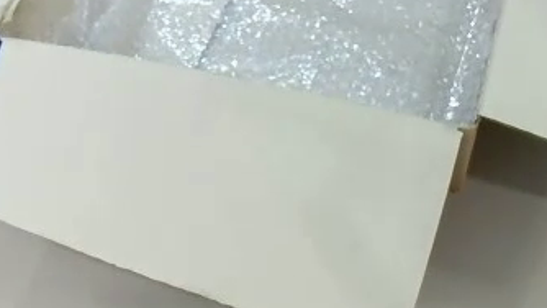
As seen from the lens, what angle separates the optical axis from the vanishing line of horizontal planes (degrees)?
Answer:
Around 62 deg
